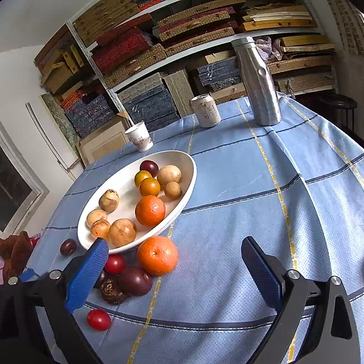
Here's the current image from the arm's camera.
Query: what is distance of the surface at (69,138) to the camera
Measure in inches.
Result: 57.0 inches.
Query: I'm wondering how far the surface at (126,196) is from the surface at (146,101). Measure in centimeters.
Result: 117.0 centimeters.
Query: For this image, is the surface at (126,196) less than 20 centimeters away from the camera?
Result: Nope.
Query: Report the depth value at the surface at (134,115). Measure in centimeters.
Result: 135.7 centimeters.
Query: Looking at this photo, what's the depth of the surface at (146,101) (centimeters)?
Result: 128.3 centimeters.
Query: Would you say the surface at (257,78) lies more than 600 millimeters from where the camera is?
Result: Nope.
